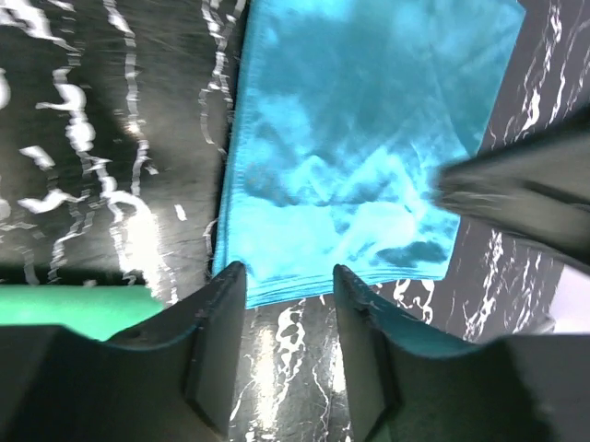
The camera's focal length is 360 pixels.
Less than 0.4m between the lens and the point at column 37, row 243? Yes
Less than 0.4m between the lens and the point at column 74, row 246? Yes
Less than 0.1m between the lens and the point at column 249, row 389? No
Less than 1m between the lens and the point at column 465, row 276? Yes
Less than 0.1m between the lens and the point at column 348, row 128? No
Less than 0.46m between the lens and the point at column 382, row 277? Yes
